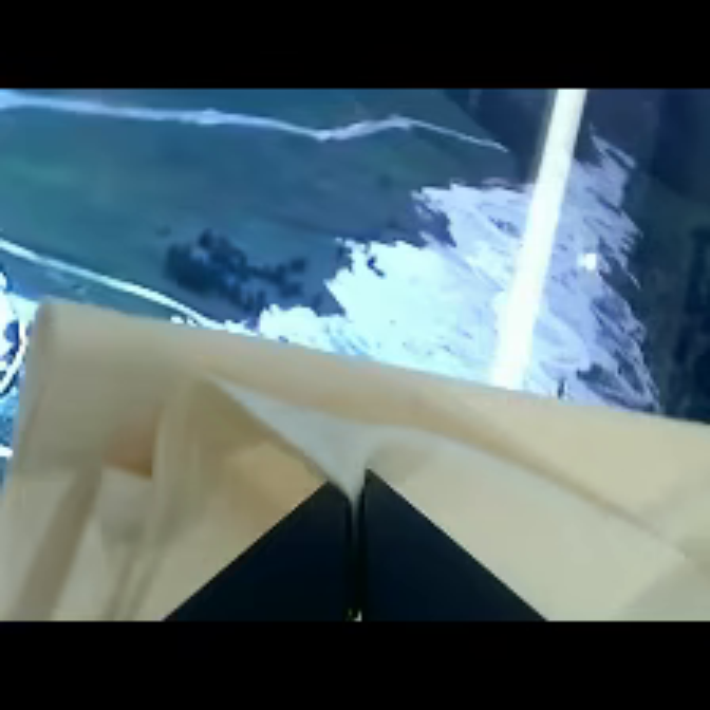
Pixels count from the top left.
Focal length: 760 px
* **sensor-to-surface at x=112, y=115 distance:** 221 millimetres
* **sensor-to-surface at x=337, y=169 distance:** 260 millimetres
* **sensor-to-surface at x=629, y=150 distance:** 343 millimetres
